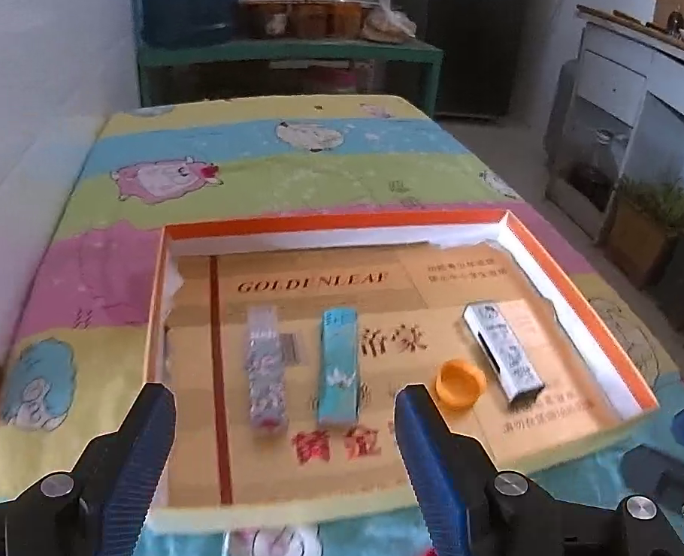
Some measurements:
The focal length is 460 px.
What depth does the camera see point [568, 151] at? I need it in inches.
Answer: 61.5 inches.
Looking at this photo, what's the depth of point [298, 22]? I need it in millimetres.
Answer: 1092 millimetres.
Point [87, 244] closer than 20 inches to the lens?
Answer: Yes.
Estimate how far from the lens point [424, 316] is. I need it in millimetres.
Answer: 322 millimetres.
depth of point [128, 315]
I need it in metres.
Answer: 0.301 metres.
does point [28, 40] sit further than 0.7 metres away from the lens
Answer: No.
